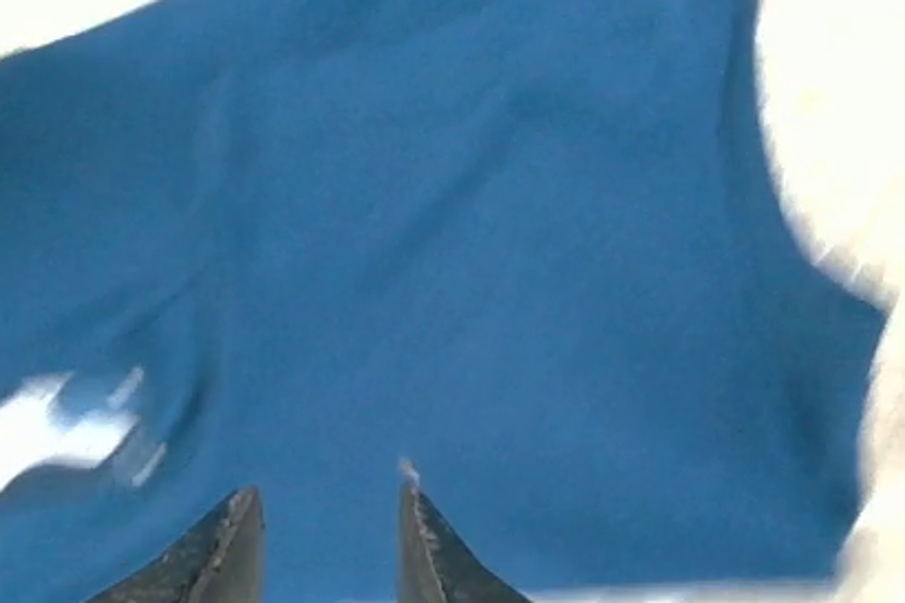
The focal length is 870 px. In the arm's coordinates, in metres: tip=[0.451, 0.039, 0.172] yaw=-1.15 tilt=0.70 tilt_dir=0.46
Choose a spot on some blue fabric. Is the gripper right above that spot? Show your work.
Blue fabric: at (416, 186)
Going straight down, the gripper lands at: (362, 380)
Gap right in the picture: about 0.018 m
Gap up in the picture: about 0.064 m
Picture right, in the arm's axes = (cos(yaw), sin(yaw)) = (cos(-1.15), sin(-1.15)) = (0.408, -0.913)
Picture up, in the arm's axes = (-sin(yaw), cos(yaw)) = (0.913, 0.408)
Move = gap right * picture right + gap up * picture up = 0.018 * (0.408, -0.913) + 0.064 * (0.913, 0.408) = (0.066, 0.010) m
Goal = tip + move = (0.451, 0.039) + (0.066, 0.010) = (0.517, 0.049) m
Distance to move = sqrt(0.066^2 + 0.010^2) = 0.067 m
Lined up (within 0.02 m)? 0.067 >= 0.02, so no
